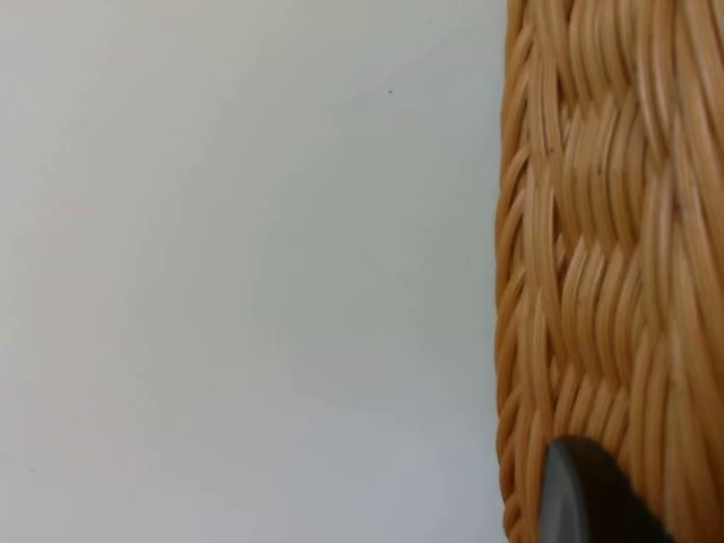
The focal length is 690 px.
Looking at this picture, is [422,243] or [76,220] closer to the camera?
[76,220]

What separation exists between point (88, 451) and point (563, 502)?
0.615 feet

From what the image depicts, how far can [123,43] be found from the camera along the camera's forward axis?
24.6 centimetres

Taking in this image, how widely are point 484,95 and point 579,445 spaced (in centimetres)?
22.2

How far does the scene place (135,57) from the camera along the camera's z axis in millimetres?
247

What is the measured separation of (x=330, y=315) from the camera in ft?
0.908

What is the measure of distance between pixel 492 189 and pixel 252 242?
111mm

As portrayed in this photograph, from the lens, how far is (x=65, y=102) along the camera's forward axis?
238mm

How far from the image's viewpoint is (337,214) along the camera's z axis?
0.278m

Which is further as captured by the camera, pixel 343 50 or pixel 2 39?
pixel 343 50

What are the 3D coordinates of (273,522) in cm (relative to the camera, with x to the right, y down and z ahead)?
(-3.6, 9.1, 26.8)

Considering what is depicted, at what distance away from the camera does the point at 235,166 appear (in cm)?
26.1

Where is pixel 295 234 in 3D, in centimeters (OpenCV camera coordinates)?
(-2.7, -1.9, 27.1)

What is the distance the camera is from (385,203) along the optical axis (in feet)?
0.937

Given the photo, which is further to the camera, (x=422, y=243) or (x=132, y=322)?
(x=422, y=243)

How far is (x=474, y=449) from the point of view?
0.304 meters

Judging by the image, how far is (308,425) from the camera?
27.4cm

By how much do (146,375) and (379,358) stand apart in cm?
9.2

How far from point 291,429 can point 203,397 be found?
1.46 inches

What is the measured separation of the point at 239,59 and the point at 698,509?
21.8 cm

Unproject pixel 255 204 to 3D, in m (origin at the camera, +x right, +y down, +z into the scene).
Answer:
(-0.042, -0.031, 0.264)
